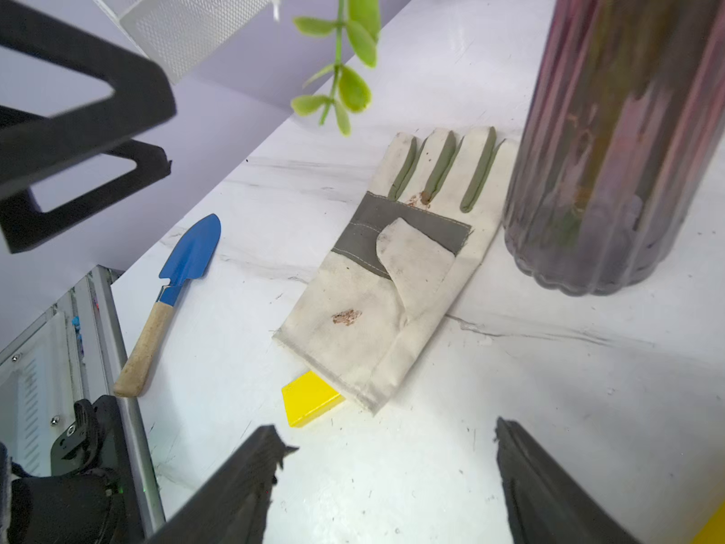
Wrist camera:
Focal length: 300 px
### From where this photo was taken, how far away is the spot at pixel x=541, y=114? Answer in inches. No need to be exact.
5 inches.

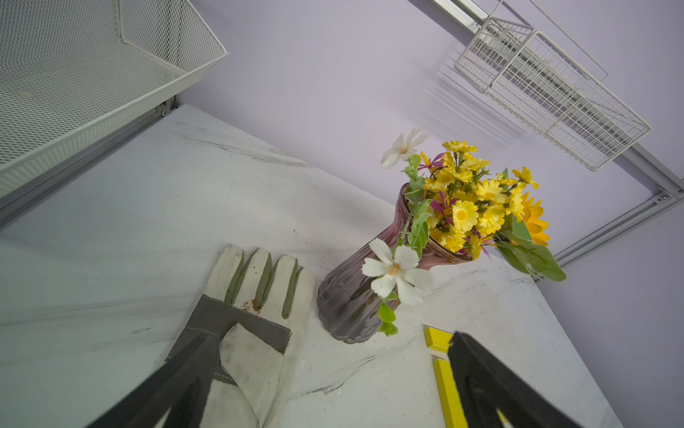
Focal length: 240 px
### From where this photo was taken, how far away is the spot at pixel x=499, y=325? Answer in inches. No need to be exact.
22 inches.

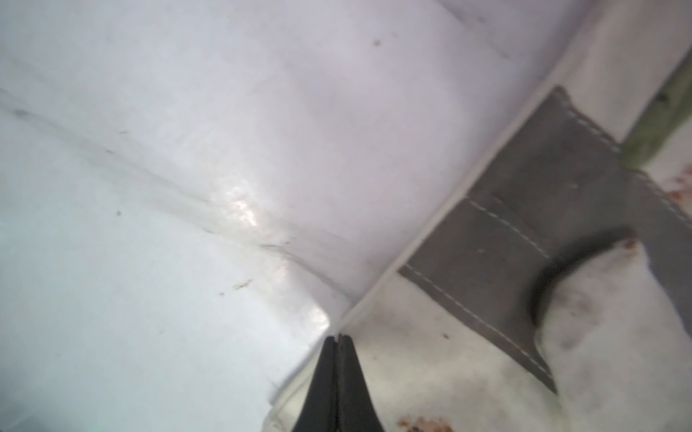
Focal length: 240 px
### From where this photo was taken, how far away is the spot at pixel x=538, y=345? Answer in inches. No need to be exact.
4 inches.

